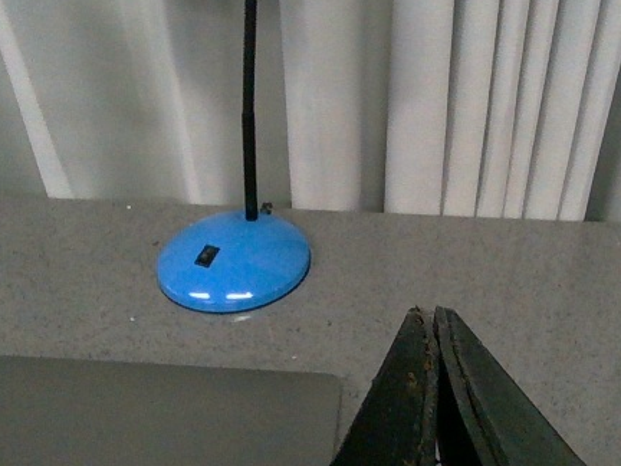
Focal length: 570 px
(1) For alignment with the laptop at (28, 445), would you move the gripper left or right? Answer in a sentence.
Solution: In this image, the laptop at (28, 445) sits on the gripper's left.
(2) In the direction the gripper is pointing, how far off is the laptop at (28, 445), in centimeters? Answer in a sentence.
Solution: In the pointing direction, the distance still to close between the jaws and the laptop at (28, 445) is 16 cm.
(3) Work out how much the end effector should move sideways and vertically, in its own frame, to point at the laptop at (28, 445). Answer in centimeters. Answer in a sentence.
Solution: Aligning the claw with the laptop at (28, 445) in the end effector's frame takes 23 cm to the left and 25 cm down.
